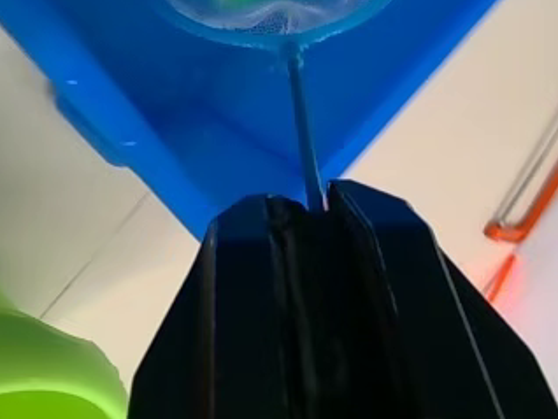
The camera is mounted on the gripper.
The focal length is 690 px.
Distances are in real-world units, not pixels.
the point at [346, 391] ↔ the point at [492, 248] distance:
50.2 centimetres
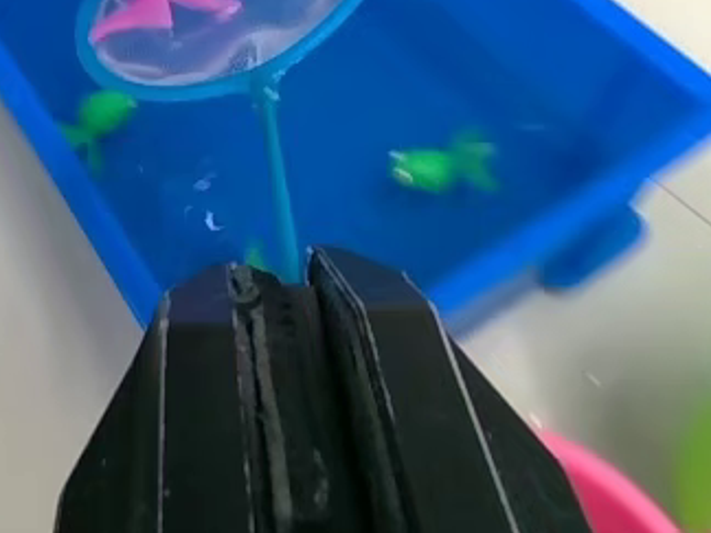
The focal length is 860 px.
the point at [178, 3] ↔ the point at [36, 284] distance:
15.5 centimetres
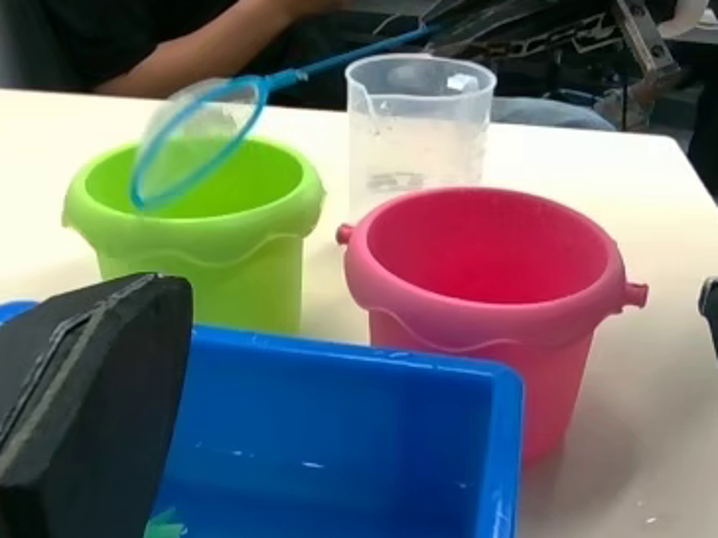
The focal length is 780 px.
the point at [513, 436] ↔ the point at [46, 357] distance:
17.5 centimetres
